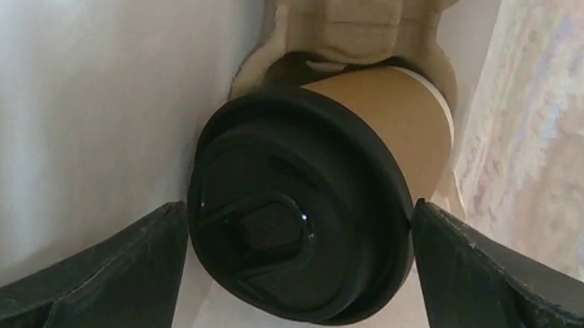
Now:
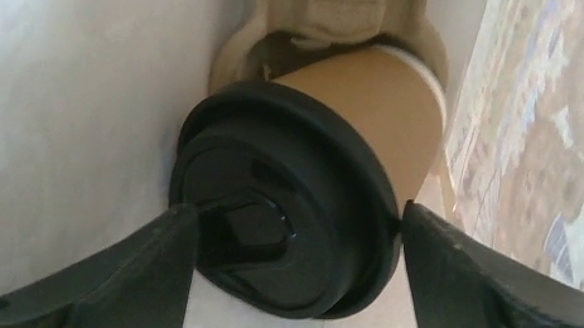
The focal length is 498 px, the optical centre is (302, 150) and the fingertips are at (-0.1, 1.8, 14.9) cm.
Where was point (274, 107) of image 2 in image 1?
[293, 107]
